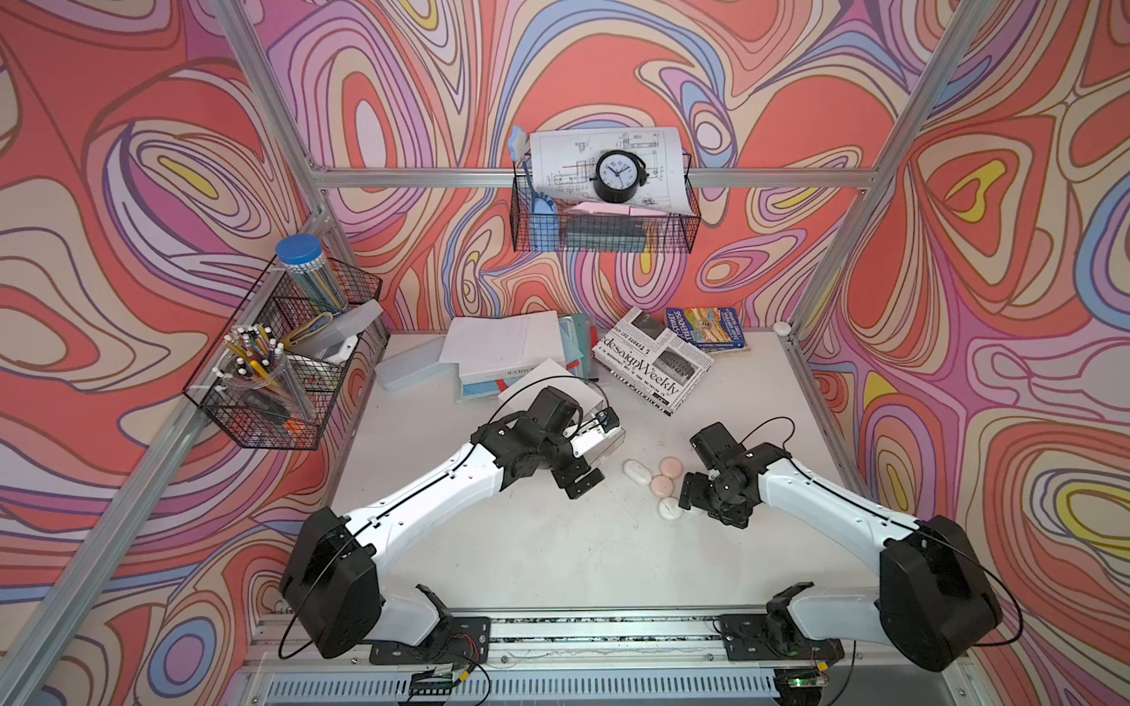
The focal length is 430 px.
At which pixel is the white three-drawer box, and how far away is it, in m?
(588, 400), 0.921 m
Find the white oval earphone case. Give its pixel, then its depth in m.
(637, 471), 0.934 m
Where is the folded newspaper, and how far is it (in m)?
(658, 366), 1.068 m
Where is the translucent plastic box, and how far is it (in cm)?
(409, 362), 116.6 cm
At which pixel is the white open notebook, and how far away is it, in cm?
(484, 347), 110.8 cm
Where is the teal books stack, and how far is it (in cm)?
(580, 333), 117.7 cm
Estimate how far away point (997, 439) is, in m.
0.67
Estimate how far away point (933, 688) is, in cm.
72.0
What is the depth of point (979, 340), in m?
0.70
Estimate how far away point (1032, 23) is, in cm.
62.3
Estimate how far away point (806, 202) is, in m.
0.99
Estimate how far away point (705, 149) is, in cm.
89.8
